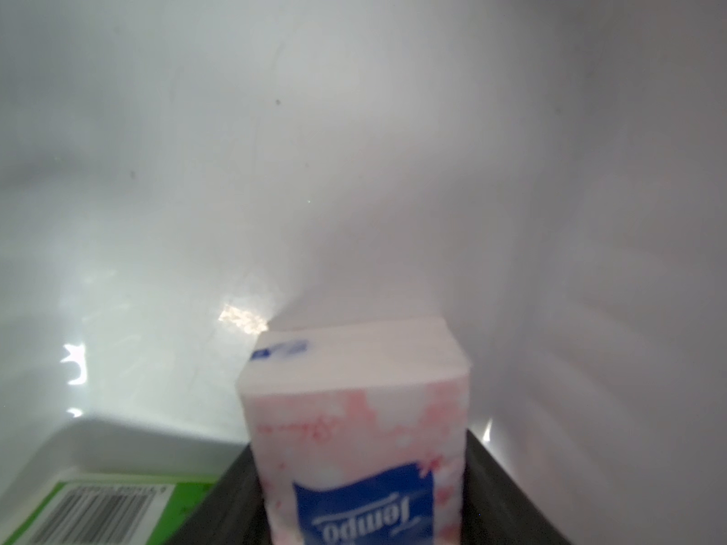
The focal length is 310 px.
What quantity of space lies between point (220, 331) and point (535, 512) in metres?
0.086

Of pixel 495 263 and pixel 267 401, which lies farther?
pixel 495 263

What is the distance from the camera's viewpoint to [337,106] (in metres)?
0.072

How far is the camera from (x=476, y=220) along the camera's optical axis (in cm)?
8.5

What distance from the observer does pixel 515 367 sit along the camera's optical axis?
0.099 metres

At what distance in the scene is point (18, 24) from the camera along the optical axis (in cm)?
5.7

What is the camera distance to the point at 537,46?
0.073 m

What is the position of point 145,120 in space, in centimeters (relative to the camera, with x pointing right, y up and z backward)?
(-5.0, 3.2, -6.7)

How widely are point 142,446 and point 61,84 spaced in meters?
0.091

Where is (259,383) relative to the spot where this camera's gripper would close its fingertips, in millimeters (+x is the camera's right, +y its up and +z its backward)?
(-22, 28, 27)

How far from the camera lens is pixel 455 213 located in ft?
0.275

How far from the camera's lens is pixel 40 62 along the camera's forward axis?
5.9cm

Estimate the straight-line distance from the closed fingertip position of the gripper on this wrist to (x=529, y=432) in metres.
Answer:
0.052

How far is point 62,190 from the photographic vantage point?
0.066m

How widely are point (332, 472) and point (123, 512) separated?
0.201 ft

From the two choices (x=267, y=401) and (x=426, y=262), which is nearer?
(x=267, y=401)

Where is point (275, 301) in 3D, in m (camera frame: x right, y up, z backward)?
(-0.025, -0.008, -0.085)

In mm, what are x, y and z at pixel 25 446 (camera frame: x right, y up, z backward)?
(-88, -42, -74)

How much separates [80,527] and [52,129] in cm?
9.2

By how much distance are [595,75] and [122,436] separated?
15.6cm

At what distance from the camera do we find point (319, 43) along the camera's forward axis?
0.222 ft

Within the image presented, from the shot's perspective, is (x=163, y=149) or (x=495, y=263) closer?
(x=163, y=149)

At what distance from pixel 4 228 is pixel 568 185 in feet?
0.442

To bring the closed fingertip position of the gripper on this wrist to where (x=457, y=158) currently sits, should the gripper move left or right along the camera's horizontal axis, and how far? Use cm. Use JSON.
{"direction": "right", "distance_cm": 2.5}
